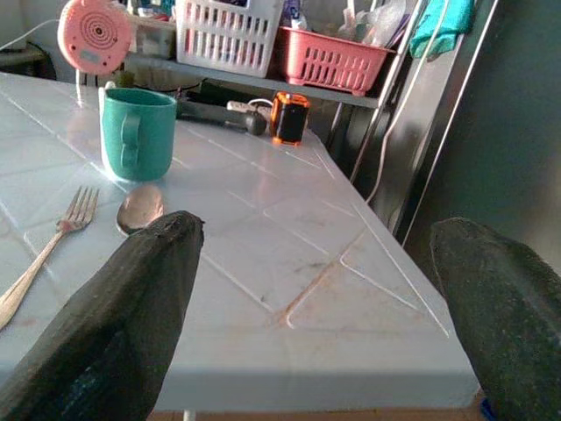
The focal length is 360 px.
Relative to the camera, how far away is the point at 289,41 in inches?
32.75

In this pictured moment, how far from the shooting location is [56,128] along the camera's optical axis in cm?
52.1

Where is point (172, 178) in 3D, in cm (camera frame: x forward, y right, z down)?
(44.2, -13.4, -3.2)

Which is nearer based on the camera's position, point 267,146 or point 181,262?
point 181,262

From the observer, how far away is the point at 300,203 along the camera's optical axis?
1.515 ft

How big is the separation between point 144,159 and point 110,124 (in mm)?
48

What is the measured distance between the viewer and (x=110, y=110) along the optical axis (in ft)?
1.192

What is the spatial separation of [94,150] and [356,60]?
645 millimetres

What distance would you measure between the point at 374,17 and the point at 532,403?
0.984 metres

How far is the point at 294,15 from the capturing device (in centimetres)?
80.1

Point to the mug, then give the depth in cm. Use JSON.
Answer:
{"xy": [136, 132], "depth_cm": 35.1}

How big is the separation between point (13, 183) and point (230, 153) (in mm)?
300

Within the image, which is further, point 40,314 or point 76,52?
point 76,52

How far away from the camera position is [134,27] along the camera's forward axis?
0.780 metres

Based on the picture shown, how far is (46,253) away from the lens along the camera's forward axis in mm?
274

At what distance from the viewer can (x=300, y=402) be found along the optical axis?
9.20 inches

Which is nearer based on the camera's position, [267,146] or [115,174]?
[115,174]

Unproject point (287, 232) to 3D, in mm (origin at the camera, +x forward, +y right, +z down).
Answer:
(383, 8, 31)
